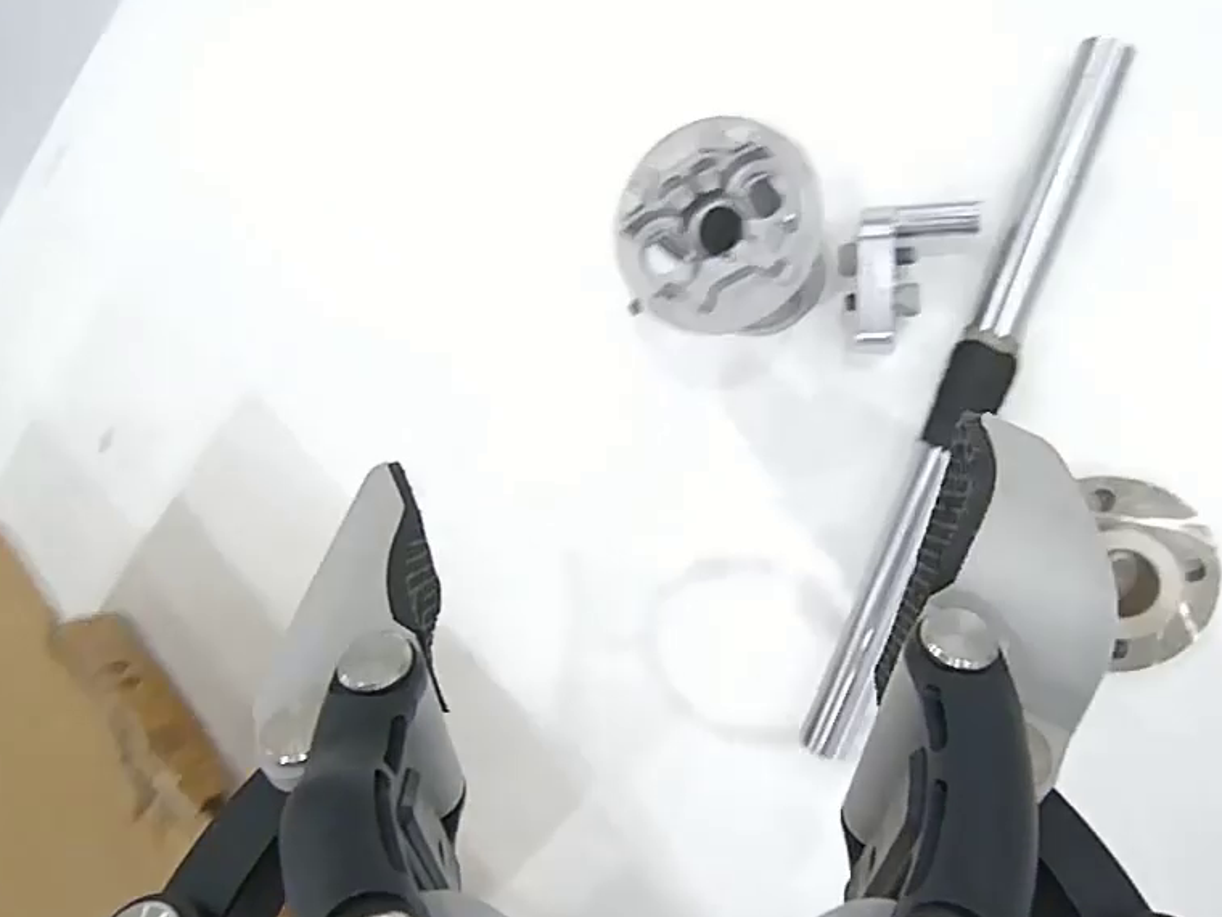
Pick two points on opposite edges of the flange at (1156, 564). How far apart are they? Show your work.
Actual span: about 5.0 cm
Edge pixels: (1140, 479), (1174, 654)
Span in the image = sqrt((1174 - 1140)^2 + (654 - 479)^2) = 178 px
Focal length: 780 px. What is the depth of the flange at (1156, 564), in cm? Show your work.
Distance = focal length * actual span / span in the image = 780 * 5.0 / 178 = 21.9 cm
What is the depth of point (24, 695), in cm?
21.1
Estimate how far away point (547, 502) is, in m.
0.28
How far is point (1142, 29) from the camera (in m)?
0.22
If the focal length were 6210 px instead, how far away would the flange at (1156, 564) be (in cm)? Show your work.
Distance = focal length * actual span / span in the image = 6210 * 5.0 / 178 = 174.4 cm
